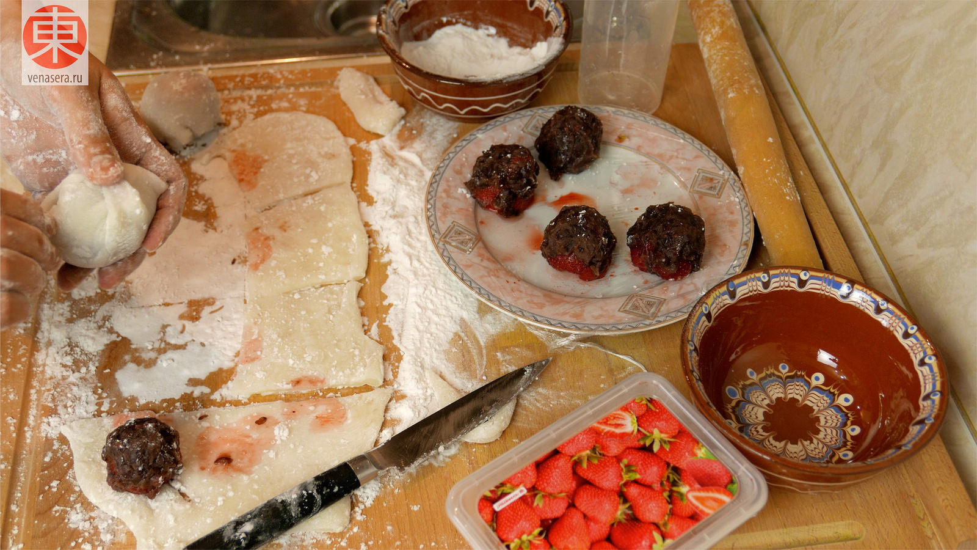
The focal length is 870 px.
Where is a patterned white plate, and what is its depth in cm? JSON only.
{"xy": [604, 188], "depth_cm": 63.7}
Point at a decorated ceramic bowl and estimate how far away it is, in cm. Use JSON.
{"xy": [813, 375], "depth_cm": 51.6}
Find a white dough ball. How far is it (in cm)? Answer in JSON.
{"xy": [102, 216], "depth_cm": 49.9}
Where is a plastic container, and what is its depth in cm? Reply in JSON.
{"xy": [584, 420], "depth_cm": 47.8}
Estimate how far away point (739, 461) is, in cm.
45.4
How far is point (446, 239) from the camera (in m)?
0.583
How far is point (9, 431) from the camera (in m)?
0.525
